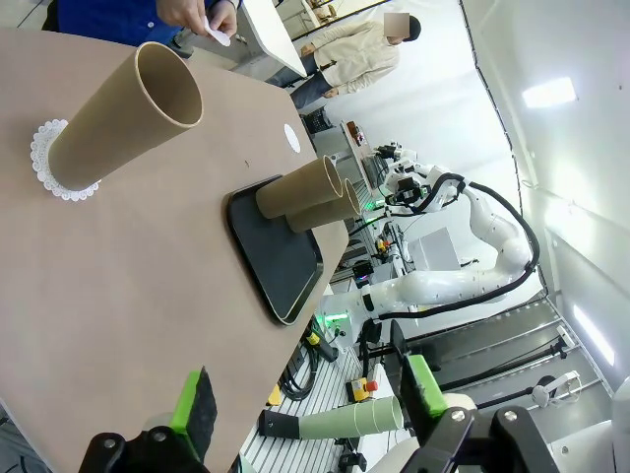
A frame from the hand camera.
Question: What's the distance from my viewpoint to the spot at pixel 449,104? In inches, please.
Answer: 118.8

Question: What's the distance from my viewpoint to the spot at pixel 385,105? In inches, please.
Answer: 121.6

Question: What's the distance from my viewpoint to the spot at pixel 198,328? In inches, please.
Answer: 17.0

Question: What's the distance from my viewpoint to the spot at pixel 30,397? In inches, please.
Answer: 8.0

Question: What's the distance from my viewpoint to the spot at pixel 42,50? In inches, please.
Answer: 11.5

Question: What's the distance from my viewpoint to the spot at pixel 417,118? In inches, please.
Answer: 122.6

